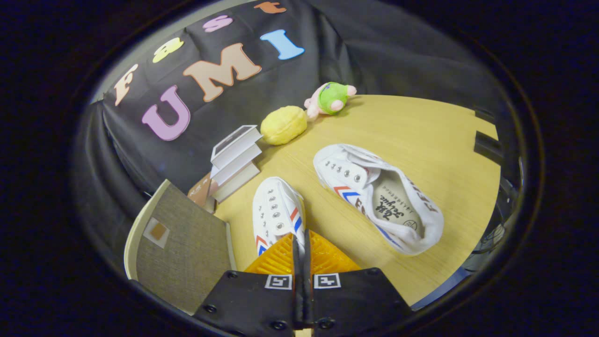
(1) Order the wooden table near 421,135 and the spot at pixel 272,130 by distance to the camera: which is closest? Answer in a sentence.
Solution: When the wooden table near 421,135 and the spot at pixel 272,130 are compared by distance to the camera, the closer is the wooden table near 421,135.
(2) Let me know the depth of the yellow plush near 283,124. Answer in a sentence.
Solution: The camera is separated from the yellow plush near 283,124 by 43.1 centimetres.
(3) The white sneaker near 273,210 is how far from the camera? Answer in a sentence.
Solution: The estimated depth of the white sneaker near 273,210 from the camera is 16.9 centimetres.
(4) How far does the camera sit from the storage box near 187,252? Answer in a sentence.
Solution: Looking through the camera, the storage box near 187,252 is about 13.8 centimetres away.
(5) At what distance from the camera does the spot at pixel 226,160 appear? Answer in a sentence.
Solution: The depth of the spot at pixel 226,160 is 38.3 centimetres.
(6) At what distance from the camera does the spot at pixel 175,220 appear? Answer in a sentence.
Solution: In camera coordinates, the spot at pixel 175,220 has a depth of 16.1 centimetres.
